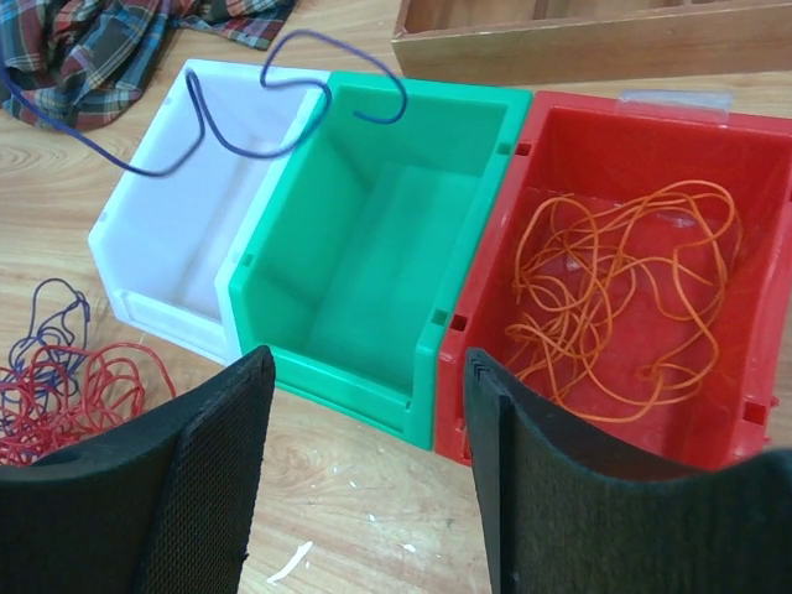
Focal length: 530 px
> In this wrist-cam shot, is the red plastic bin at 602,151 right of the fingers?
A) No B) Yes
B
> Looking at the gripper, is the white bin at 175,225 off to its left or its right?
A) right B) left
B
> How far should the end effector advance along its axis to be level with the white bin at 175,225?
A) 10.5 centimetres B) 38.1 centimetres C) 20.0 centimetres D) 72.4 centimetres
C
